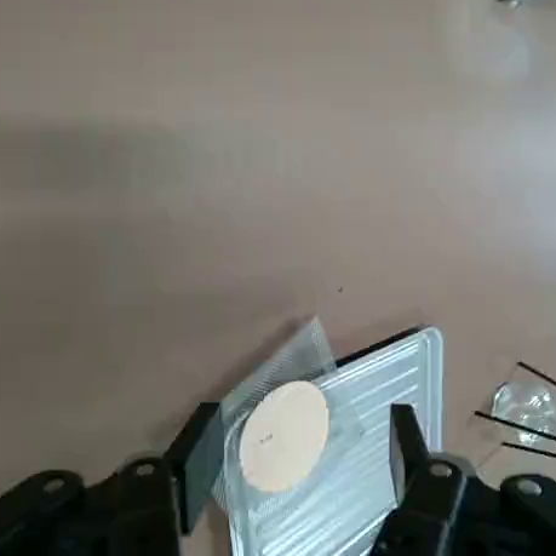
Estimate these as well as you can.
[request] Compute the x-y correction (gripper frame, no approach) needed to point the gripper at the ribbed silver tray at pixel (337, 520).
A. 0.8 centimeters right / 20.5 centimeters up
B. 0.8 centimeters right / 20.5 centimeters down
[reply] B
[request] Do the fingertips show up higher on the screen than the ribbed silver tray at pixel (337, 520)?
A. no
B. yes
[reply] B
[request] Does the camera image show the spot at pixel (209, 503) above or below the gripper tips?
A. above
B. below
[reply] B
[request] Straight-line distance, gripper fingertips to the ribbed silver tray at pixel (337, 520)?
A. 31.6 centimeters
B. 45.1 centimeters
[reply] A
